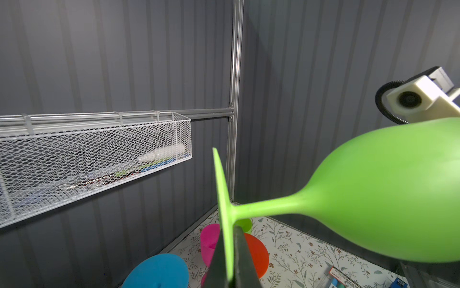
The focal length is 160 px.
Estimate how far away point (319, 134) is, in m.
0.641
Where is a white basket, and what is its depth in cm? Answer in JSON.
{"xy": [61, 164], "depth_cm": 26.6}
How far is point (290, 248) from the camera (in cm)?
61.4
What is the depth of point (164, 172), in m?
0.556
